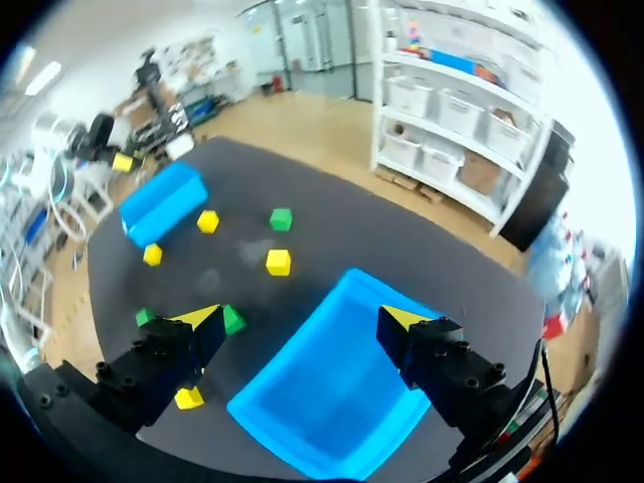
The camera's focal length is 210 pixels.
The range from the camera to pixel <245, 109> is 319.3 cm.
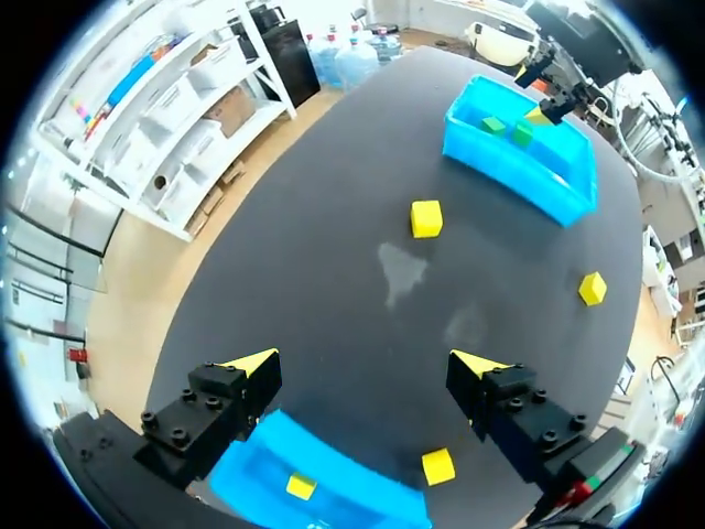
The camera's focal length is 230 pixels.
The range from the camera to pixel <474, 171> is 27.7 cm.
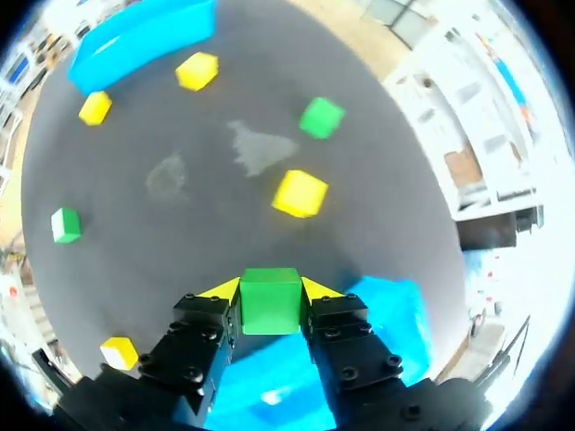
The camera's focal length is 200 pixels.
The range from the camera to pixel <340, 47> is 23.6 cm.
